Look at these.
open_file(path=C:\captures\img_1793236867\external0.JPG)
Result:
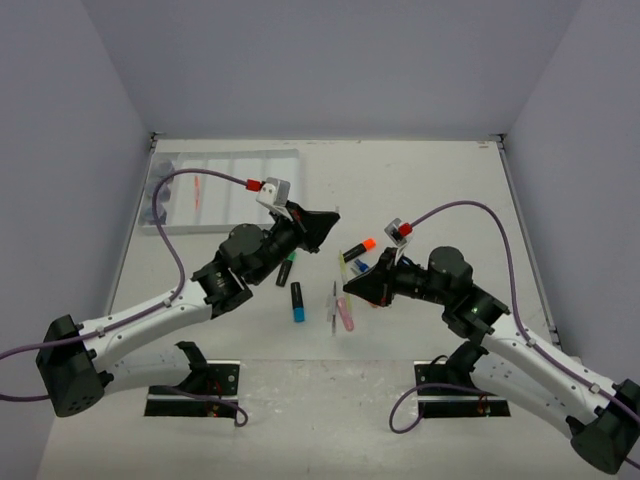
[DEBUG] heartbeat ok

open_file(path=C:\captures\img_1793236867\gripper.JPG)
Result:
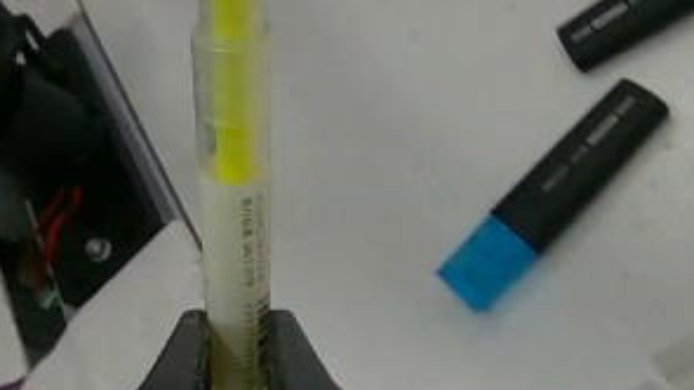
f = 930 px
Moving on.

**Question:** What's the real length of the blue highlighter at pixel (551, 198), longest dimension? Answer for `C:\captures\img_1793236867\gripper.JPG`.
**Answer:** 103 mm

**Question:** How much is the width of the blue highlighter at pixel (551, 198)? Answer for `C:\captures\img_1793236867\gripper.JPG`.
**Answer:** 24 mm

